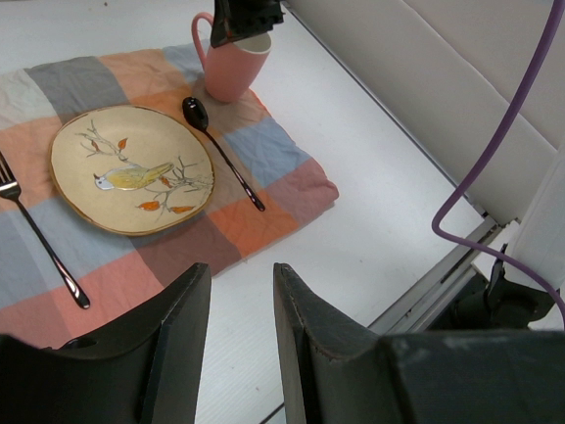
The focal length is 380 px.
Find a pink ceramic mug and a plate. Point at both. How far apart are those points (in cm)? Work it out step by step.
Pink ceramic mug: at (233, 64), depth ≈ 52.8 cm
Plate: at (128, 166), depth ≈ 48.8 cm
Offset in the image plane ≈ 19.9 cm
Depth offset = 52.8 - 48.8 = 4.0 cm
Total distance = sqrt(offset in the image plane^2 + depth offset^2) = sqrt(19.9^2 + 4.0^2) = 20.3 cm
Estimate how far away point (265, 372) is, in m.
0.427
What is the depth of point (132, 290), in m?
0.416
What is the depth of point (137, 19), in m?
0.656
